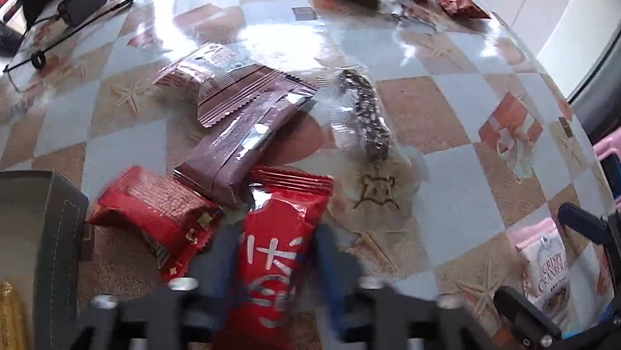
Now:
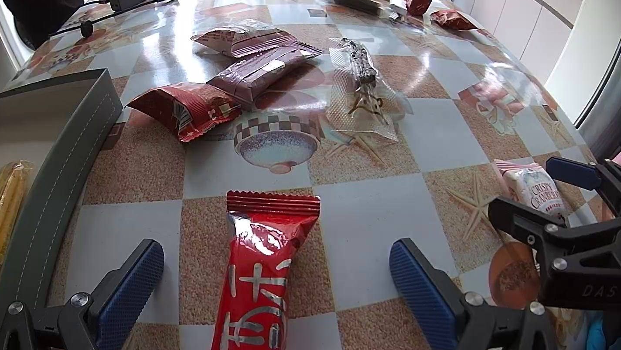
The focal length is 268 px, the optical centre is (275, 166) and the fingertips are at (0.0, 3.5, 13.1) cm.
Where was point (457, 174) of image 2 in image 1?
[469, 257]
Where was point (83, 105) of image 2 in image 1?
[45, 226]
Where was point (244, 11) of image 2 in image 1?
[213, 18]
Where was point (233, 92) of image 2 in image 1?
[210, 188]
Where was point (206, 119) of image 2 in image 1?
[187, 245]
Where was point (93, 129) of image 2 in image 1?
[65, 249]
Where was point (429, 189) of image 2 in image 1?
[439, 287]
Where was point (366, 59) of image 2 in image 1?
[374, 112]
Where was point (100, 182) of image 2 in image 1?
[92, 305]
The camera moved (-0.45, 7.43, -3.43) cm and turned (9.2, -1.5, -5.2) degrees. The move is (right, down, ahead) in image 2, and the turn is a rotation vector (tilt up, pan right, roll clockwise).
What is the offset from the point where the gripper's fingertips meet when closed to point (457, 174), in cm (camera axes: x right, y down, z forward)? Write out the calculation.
Match in image 1: (469, 257)
Lens distortion: too large to triangulate
Depth by eye: about 13.6 cm
Right of the camera: about 11.1 cm
Down from the camera: about 0.5 cm
From the fingertips = (right, down, depth) - fingertips = (11.1, 0.5, 13.6) - (0.0, 3.5, 13.1) = (11.1, -3.0, 0.5) cm
Between the fingers? no
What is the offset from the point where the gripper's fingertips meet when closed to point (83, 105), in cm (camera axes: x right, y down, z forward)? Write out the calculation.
Match in image 1: (45, 226)
Lens distortion: too large to triangulate
Depth by eye: about 12.4 cm
Right of the camera: about -11.2 cm
Down from the camera: about -3.5 cm
From the fingertips = (right, down, depth) - fingertips = (-11.2, -3.5, 12.4) - (0.0, 3.5, 13.1) = (-11.2, -7.0, -0.7) cm
Between the fingers? no
